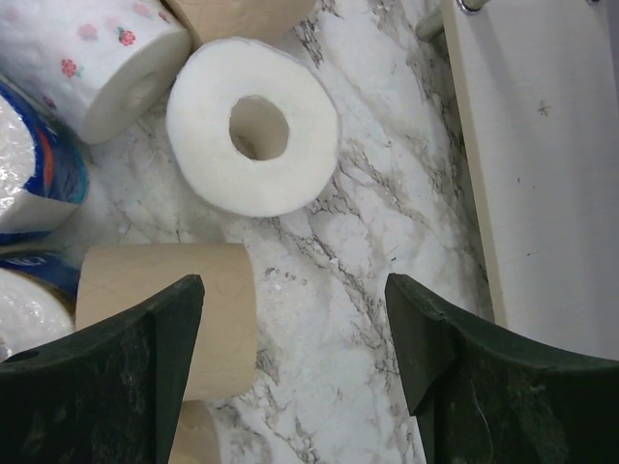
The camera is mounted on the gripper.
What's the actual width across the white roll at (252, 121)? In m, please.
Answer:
0.108
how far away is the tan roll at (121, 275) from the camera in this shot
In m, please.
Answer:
0.237
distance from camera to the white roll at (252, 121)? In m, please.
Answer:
0.251
